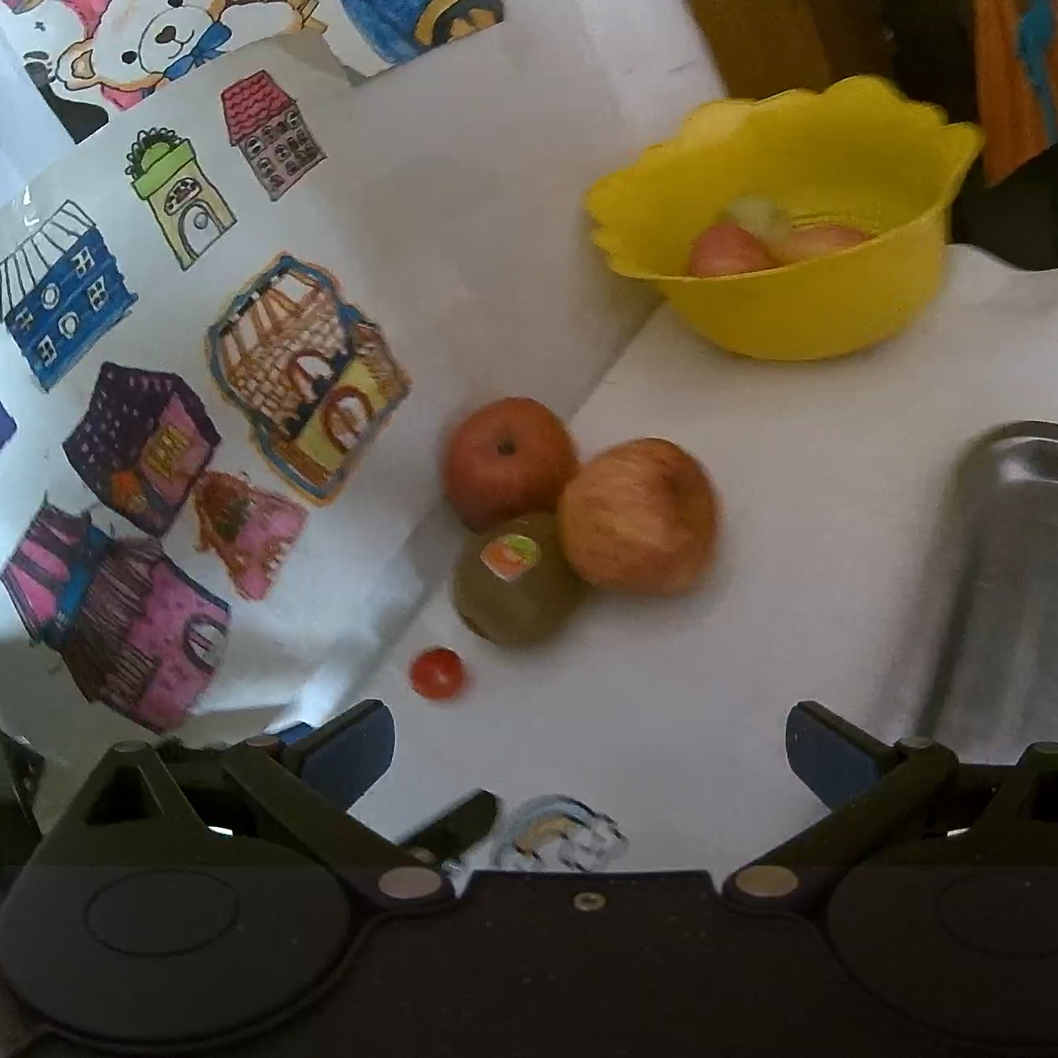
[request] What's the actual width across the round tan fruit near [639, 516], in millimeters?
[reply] Probably around 64 millimeters.
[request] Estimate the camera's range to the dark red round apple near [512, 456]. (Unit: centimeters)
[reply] About 29.0 centimeters.
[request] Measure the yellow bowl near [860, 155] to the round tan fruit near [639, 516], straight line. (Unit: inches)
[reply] About 11.3 inches apart.
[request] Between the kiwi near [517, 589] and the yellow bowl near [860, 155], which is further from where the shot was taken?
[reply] It would be the yellow bowl.
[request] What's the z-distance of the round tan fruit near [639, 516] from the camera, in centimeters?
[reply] I'd say 22.2 centimeters.
